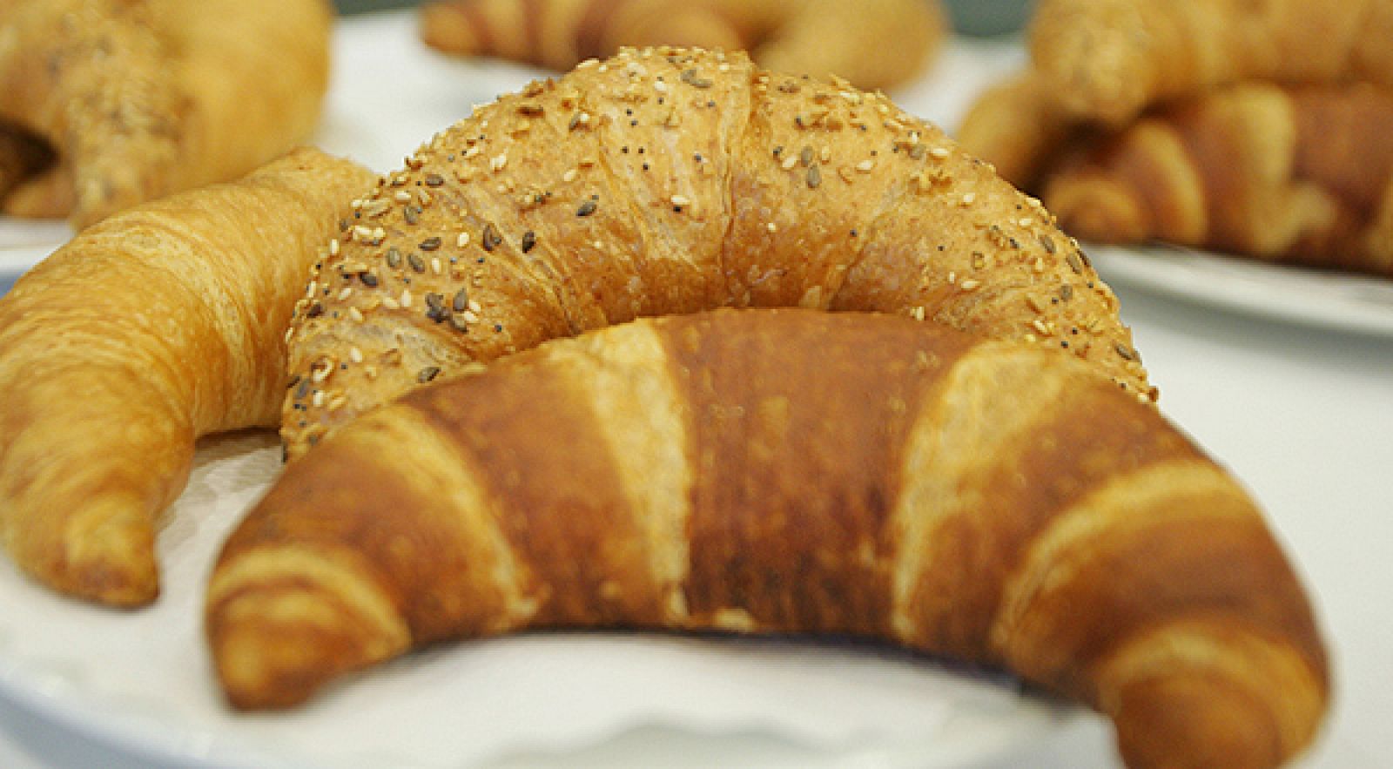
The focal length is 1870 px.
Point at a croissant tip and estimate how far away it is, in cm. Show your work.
Pixel: (286, 645)
Edges: (212, 648), (403, 644)
Apparent span = sqrt((403 - 212)**2 + (648 - 644)**2) = 191 px
Actual span ~ 2.7 cm
Distance = focal length * actual span / apparent span = 1870 * 2.7 / 191 = 26.4 cm
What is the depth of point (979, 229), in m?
0.33
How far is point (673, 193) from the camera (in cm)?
33.1
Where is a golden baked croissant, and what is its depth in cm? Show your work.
Pixel: (679, 230)
Edges: (324, 265), (1041, 209)
Apparent span = sqrt((1041 - 324)**2 + (265 - 209)**2) = 719 px
Actual span ~ 12.8 cm
Distance = focal length * actual span / apparent span = 1870 * 12.8 / 719 = 33.3 cm
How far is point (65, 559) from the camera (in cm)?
28.2
